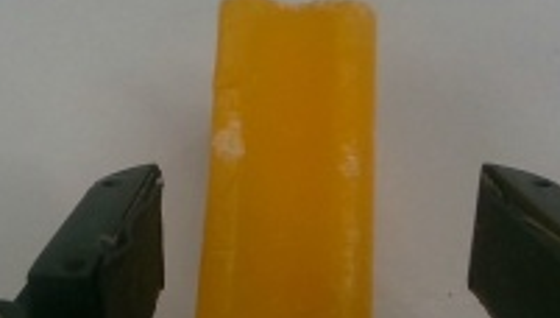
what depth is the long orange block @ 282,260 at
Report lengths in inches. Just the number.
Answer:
4
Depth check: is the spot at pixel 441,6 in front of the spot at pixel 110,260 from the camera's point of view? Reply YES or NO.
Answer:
NO.
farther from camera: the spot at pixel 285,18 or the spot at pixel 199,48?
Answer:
spot at pixel 199,48
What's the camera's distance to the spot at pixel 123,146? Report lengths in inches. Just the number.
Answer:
7
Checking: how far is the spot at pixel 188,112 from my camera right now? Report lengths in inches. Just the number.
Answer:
7
